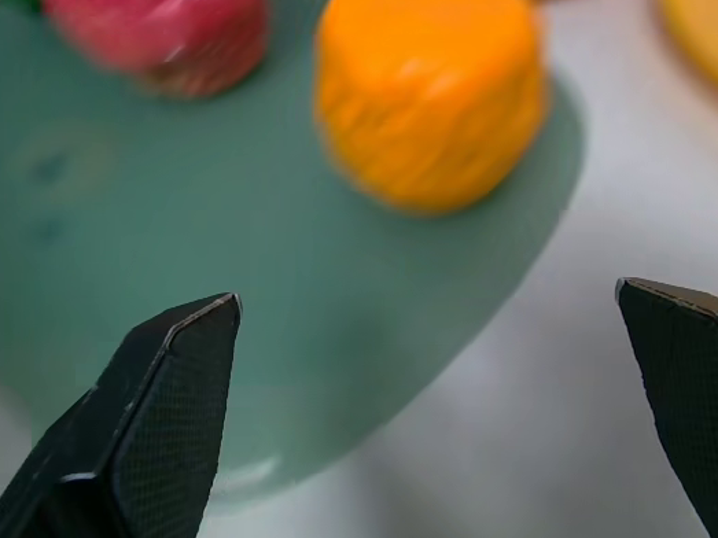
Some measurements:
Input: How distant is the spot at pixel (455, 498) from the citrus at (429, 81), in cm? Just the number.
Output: 10.1
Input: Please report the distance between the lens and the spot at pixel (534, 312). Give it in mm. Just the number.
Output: 152
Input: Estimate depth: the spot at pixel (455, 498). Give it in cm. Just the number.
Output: 12.8
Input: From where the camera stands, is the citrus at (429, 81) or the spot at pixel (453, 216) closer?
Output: citrus at (429, 81)
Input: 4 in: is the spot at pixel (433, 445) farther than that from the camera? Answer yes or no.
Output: Yes
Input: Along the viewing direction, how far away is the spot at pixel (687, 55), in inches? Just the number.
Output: 8.0
